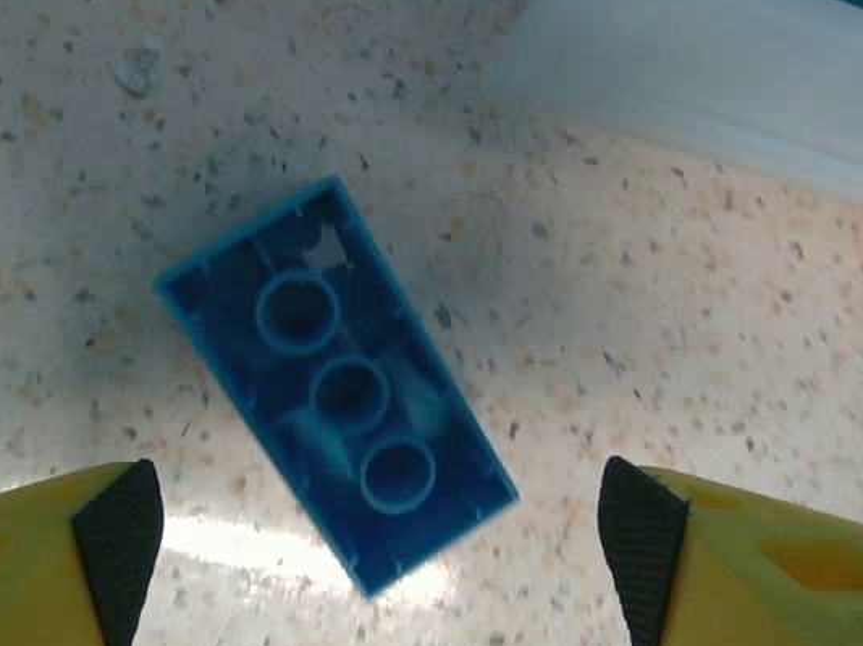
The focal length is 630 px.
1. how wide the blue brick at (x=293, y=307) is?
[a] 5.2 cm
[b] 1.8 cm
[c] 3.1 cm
[c] 3.1 cm
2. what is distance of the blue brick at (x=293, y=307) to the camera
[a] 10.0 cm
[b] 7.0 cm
[a] 10.0 cm
